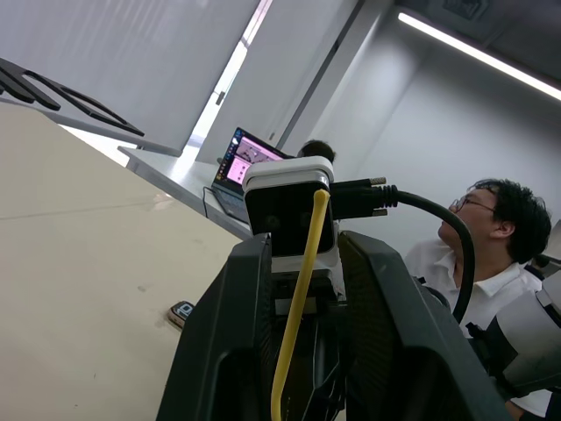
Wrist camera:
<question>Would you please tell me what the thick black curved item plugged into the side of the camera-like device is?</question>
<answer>It is a black cable with a screw-in connector.</answer>
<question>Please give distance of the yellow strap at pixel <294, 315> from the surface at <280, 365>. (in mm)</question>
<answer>Roughly 15 millimetres</answer>
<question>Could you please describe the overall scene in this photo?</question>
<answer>The tilted view shows a pale tabletop in a bright room with white walls, with dark gripper fingers and a camera-like device with a cable in the foreground. A long, thin yellow item runs up the middle between the fingers. An open laptop sits on a surface further back, and a person with dark hair, glasses and a white shirt is on the right, with the top of another head visible behind the device.</answer>
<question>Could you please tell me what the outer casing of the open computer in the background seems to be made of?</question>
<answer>Metal or plastic</answer>
